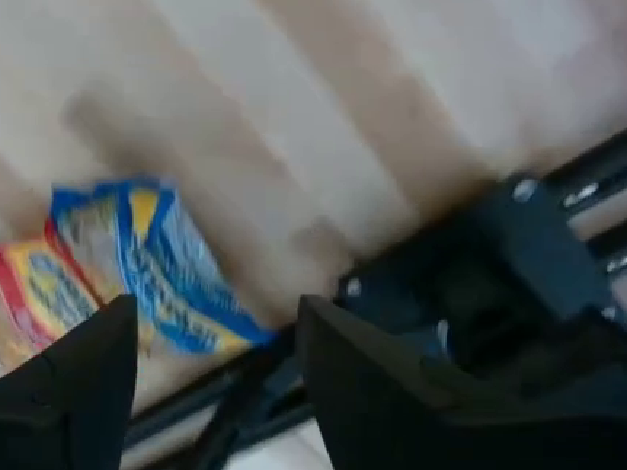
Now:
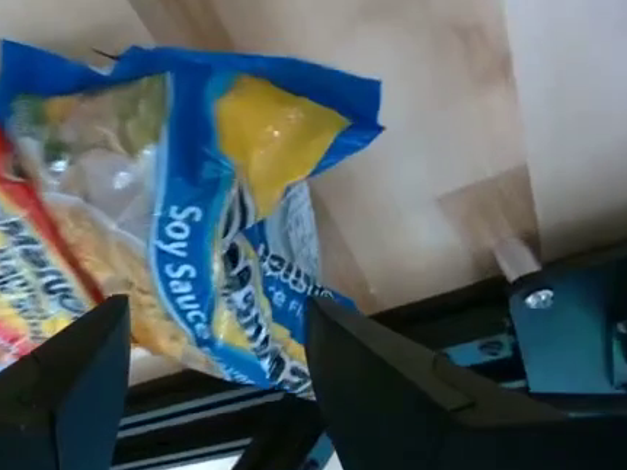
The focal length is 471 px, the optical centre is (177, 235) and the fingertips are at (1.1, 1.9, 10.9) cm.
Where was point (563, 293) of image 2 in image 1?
[368, 279]
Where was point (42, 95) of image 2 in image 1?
[70, 207]
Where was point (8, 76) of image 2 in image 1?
[56, 202]
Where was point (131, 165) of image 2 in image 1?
[106, 231]
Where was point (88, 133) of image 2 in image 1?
[88, 220]
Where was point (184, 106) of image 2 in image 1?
[121, 202]
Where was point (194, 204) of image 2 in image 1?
[131, 245]
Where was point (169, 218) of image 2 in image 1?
[124, 254]
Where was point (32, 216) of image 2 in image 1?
[70, 266]
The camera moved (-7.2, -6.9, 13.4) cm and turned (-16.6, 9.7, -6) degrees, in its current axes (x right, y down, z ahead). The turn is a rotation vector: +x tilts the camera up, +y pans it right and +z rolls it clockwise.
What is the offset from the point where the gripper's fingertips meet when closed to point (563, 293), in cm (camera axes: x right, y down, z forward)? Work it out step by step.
Match in image 1: (368, 279)
Lens distortion: small
With the camera's turn undone = (368, 279) rotated by (16.6, -9.7, 6) degrees = (283, 157)
Shift in x = 283 - 563 = -280 px
Pixels from centre = 283 - 177 = 106 px
Depth = (focal length * move right - pixels from centre * move ahead) / shift = (471 * (-7.2) - 106 * 13.4) / (-280) = (-3391.2 - 1420.4) / (-280) = -4811.6 / (-280) = 17.2 cm
Right of the camera ≈ 14.3 cm
Down from the camera ≈ 2.2 cm
From the fingertips = (right, down, depth) - fingertips = (14.3, 2.2, 17.2) - (1.1, 1.9, 10.9) = (13.2, 0.3, 6.3) cm
Would closing now pinch that exact spot? no
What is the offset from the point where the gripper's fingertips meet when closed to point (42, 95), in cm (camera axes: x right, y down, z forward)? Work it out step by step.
Match in image 1: (70, 207)
Lens distortion: small
With the camera's turn undone = (70, 207) rotated by (16.6, -9.7, 6) degrees = (-17, 40)
Shift in x = -17 - 42 = -59 px
Pixels from centre = -17 - 177 = -194 px
Depth = (focal length * move right - pixels from centre * move ahead) / shift = (471 * (-7.2) - (-194) * 13.4) / (-59) = (-3391.2 - (-2599.6)) / (-59) = -791.6 / (-59) = 13.4 cm
Right of the camera = (x - centre x) * depth / focal length = (42 - 177) * 13.4 / 471 = -3.8 cm
Down from the camera = (y - centre y) * depth / focal length = (95 - 235) * 13.4 / 471 = -4.0 cm
From the fingertips = (right, down, depth) - fingertips = (-3.8, -4.0, 13.4) - (1.1, 1.9, 10.9) = (-4.9, -5.9, 2.5) cm
Would closing now pinch that exact spot? no
